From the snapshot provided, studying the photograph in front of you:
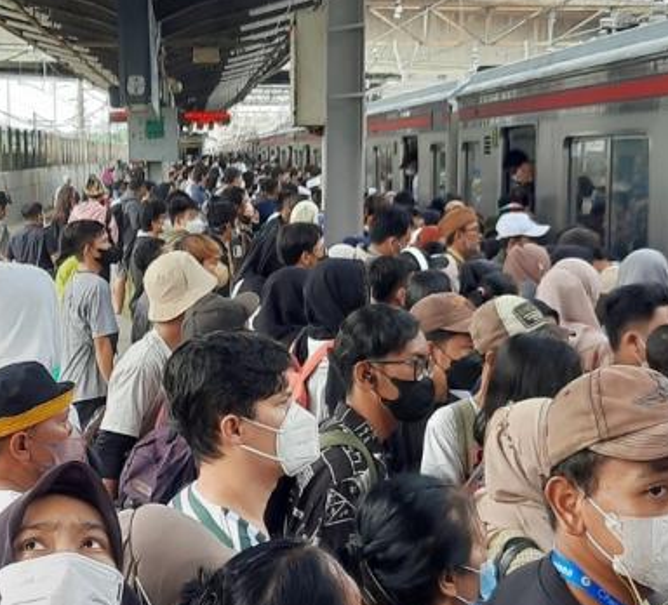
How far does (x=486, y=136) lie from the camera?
13.4 m

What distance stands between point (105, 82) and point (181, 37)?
41.0ft

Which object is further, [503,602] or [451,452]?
[451,452]

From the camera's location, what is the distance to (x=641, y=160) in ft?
30.0

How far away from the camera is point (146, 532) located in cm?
267

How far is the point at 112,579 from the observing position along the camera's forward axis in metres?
2.14

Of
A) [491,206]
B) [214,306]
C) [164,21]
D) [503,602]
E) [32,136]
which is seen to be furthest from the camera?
[32,136]

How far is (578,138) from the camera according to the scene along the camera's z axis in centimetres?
1051

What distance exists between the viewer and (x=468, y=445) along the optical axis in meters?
3.99

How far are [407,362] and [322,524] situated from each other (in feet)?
2.26

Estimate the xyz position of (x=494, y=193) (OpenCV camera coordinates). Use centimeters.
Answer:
(152, -102, 1296)

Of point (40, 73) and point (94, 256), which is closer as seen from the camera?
point (94, 256)

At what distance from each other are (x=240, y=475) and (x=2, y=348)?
5.10 ft

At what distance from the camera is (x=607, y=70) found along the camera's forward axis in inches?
379

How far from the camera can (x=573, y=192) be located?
10.7 meters

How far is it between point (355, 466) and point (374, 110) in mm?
16931

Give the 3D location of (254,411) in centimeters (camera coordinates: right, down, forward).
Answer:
(-18, 25, 308)

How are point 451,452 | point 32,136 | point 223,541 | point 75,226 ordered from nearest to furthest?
1. point 223,541
2. point 451,452
3. point 75,226
4. point 32,136

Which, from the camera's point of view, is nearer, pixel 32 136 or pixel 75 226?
pixel 75 226

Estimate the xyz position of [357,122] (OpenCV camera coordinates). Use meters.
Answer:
(0.18, -1.38, 10.68)

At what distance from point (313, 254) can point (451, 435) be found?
3.79m

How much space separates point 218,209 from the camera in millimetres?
11814

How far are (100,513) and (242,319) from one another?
9.57 feet
